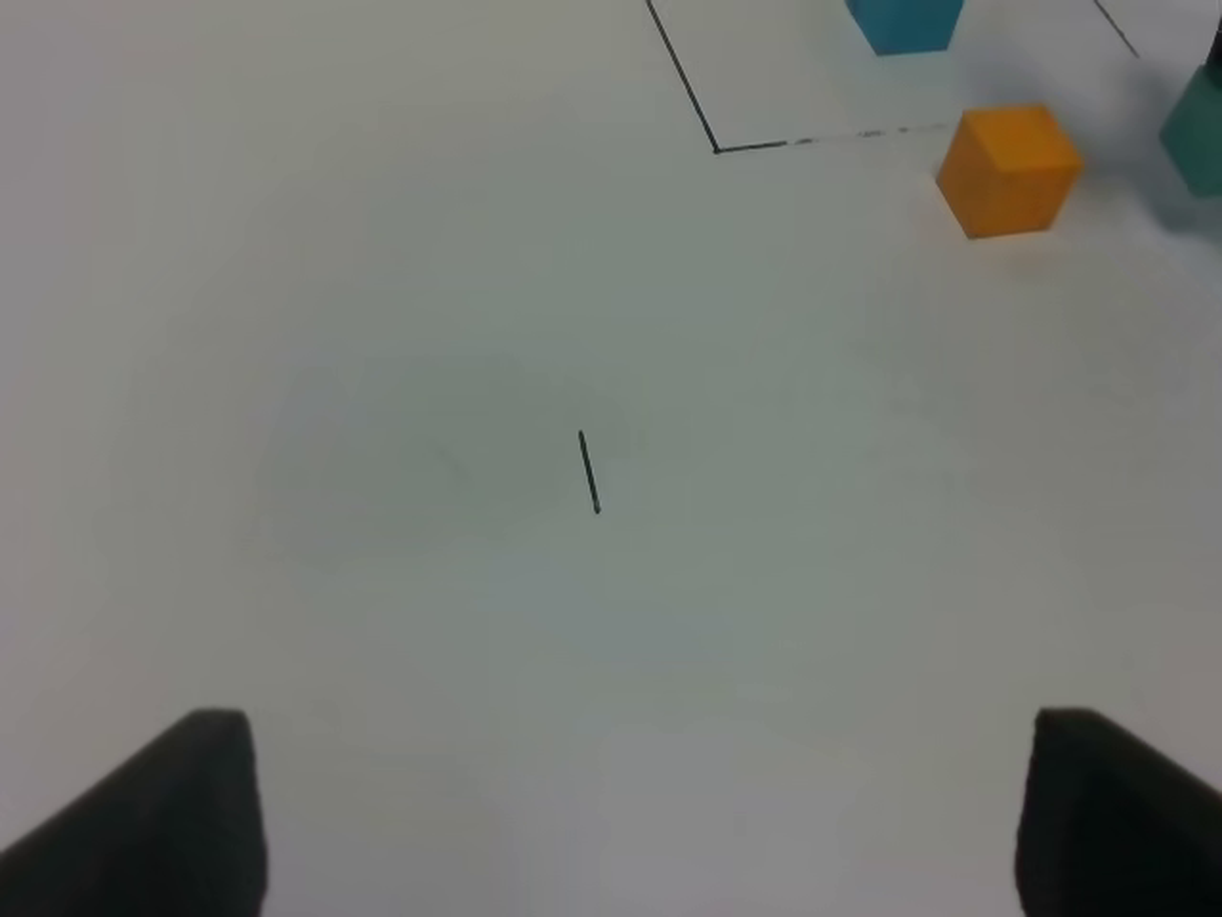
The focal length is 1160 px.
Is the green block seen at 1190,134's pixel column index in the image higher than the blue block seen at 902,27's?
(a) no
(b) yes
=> (b)
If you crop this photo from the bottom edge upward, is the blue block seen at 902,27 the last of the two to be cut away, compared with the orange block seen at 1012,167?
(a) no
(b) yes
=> (b)
